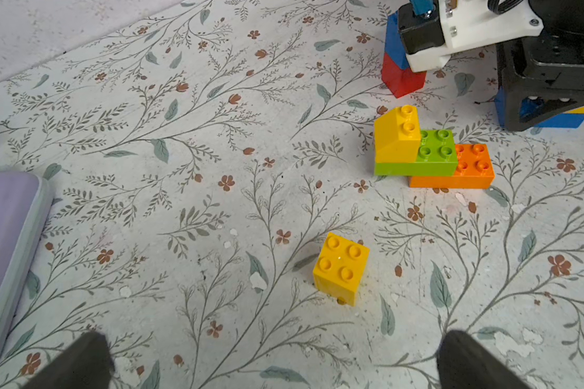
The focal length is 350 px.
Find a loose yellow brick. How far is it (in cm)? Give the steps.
Pixel: (342, 265)
Edges: (316, 261), (361, 276)
Apparent span = √((361 - 316)² + (276 - 261)²) = 47 px
True span ≈ 3.2 cm
Distance = focal length × true span / apparent span = 350 × 3.2 / 47 = 23.8 cm
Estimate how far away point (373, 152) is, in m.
0.34
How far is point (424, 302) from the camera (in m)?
0.26
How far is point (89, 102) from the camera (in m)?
0.44
